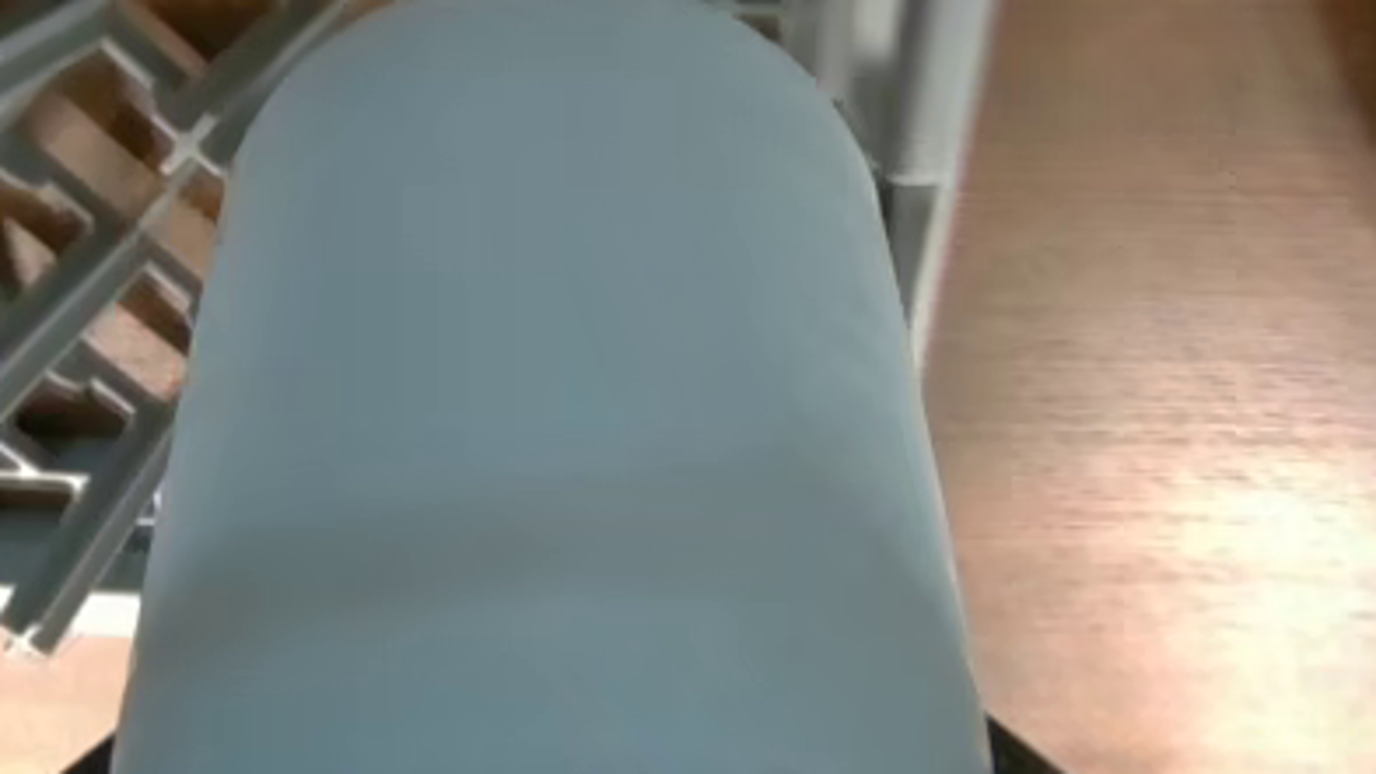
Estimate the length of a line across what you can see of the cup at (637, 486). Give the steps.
Physical size ≈ 5.8 cm
Endpoints: (162, 486), (936, 486)
Size in the image = 936 − 162 = 774 px
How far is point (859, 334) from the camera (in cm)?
8.8
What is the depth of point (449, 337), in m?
0.076
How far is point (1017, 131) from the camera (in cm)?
25.4
